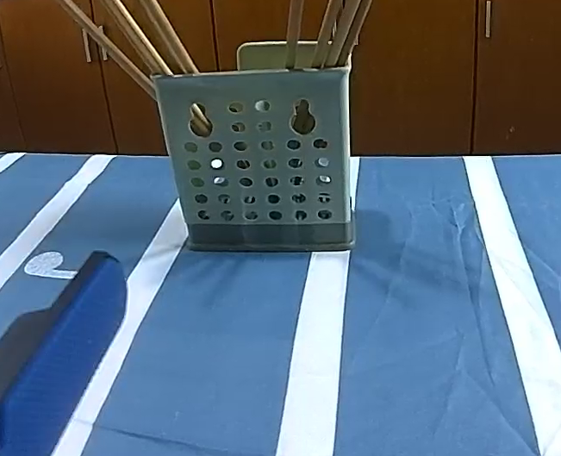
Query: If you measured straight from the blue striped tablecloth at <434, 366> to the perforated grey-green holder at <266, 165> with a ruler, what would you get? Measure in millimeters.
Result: The blue striped tablecloth at <434, 366> and the perforated grey-green holder at <266, 165> sit about 177 millimeters from each other.
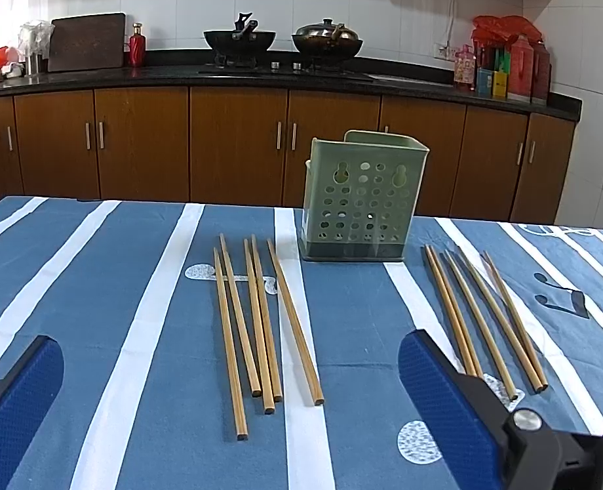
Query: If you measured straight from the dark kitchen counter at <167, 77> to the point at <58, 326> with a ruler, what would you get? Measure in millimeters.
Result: The dark kitchen counter at <167, 77> and the point at <58, 326> sit about 1314 millimeters from each other.
